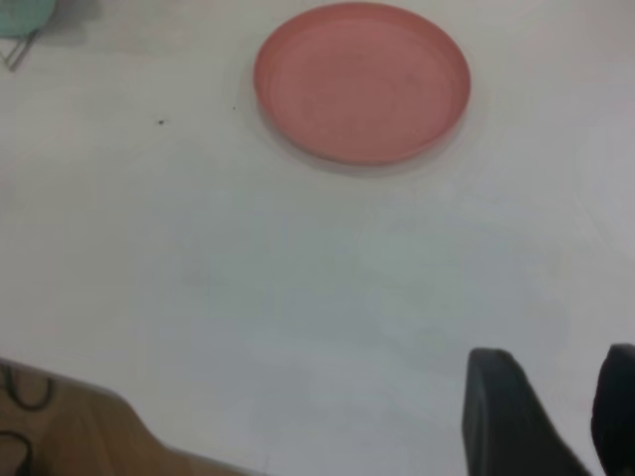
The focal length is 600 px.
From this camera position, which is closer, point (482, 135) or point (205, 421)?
point (205, 421)

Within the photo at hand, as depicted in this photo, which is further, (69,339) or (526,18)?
(526,18)

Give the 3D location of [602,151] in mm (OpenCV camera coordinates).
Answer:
(261, -83, 547)

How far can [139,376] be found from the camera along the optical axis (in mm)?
437

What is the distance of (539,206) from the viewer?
1.691ft

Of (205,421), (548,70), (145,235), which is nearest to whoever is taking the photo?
(205,421)

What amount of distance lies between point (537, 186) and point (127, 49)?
41.5 cm

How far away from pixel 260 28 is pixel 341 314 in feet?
1.086

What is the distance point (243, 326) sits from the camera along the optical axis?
0.457 meters

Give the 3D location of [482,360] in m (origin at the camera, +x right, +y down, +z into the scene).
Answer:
(0.033, 0.023, 0.116)

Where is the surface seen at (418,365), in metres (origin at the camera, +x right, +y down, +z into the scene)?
(0.078, 0.090, 0.443)

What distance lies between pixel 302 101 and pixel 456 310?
244 millimetres

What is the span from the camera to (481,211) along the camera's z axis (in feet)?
1.682

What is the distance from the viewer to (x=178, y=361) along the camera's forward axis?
1.454ft

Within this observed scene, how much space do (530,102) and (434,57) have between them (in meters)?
0.103

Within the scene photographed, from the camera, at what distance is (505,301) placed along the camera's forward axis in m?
0.470

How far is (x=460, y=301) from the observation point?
469 millimetres

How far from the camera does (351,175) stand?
20.91 inches

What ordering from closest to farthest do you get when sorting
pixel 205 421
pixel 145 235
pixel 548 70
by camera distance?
pixel 205 421, pixel 145 235, pixel 548 70

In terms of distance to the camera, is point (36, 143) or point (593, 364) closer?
point (593, 364)

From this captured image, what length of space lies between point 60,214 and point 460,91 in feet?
1.232

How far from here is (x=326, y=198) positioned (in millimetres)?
518

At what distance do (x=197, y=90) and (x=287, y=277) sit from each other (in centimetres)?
22.1
